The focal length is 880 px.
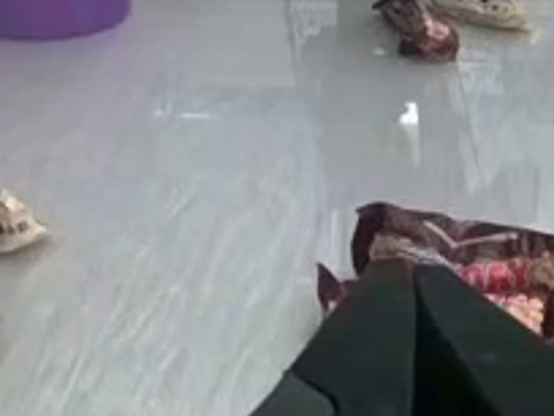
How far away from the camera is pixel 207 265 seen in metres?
0.378

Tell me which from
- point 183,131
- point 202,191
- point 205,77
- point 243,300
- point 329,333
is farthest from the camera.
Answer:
point 205,77

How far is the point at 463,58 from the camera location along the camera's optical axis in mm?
554

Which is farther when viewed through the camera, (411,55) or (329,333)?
(411,55)

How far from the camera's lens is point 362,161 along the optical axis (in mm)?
447

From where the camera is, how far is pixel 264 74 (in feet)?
1.760

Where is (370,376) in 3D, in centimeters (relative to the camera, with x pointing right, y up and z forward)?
(0.8, -1.4, 7.5)

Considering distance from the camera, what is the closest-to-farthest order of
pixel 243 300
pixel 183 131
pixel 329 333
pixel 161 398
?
pixel 329 333 → pixel 161 398 → pixel 243 300 → pixel 183 131

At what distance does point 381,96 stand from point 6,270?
23.6 cm

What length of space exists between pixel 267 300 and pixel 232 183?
0.092 m

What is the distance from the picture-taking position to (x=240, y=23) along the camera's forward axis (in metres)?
0.605

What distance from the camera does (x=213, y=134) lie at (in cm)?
47.3

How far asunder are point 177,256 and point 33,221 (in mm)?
63

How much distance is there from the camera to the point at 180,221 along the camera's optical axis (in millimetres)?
404

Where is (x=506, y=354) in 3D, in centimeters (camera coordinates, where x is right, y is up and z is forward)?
(2.1, -1.3, 8.0)

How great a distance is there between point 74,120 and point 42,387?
0.201m

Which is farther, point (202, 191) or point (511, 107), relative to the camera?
point (511, 107)

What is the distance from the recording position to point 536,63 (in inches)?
21.48

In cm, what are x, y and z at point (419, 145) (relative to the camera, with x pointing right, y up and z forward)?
(7.6, 3.3, 46.3)

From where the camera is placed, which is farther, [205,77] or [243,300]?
[205,77]

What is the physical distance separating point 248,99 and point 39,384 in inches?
9.24

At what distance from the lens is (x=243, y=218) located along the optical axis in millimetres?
406

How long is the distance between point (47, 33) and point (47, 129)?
0.393ft
